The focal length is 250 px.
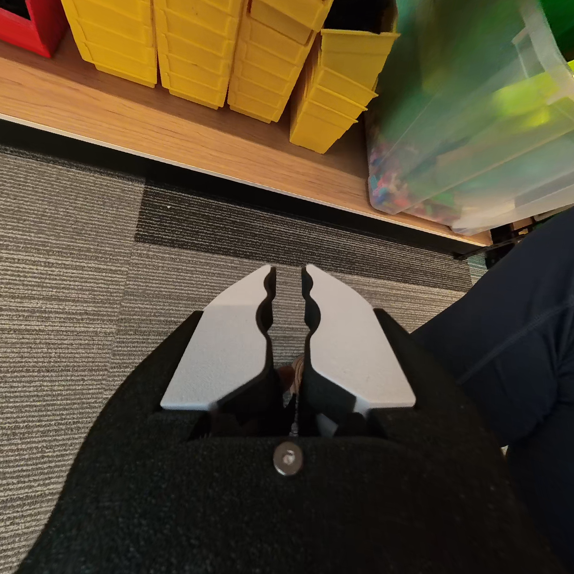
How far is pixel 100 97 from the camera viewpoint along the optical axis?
377 mm

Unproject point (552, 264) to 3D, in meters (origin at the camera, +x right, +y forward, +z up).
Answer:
(0.190, 0.177, 0.017)

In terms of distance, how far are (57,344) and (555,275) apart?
56.8 cm

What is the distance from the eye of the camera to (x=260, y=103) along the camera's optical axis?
0.441 meters

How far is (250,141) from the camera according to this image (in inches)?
18.38

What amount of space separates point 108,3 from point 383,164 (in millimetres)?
468

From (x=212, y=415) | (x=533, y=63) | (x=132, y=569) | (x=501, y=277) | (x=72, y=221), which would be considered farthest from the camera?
(x=72, y=221)

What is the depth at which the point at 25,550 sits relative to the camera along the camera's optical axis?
1.024 ft

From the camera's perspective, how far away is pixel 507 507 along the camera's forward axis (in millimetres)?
46

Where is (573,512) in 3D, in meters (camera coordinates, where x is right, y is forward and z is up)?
(0.175, 0.152, -0.138)

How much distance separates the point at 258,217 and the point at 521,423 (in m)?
0.497

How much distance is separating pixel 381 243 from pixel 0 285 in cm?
74.1

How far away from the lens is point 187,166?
16.27 inches

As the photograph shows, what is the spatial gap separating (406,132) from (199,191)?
40.5 centimetres

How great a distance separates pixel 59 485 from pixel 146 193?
458 millimetres

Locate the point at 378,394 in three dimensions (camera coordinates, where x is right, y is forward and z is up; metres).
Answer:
(0.024, 0.065, -0.028)

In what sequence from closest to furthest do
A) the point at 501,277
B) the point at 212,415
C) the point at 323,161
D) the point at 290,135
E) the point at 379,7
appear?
the point at 212,415
the point at 501,277
the point at 379,7
the point at 290,135
the point at 323,161

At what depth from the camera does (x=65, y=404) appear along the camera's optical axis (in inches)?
14.05

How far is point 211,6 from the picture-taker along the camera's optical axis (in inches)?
12.04

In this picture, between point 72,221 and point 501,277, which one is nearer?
point 501,277

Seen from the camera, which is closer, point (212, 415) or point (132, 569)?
point (132, 569)

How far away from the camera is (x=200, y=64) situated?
369 millimetres

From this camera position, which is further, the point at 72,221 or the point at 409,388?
the point at 72,221
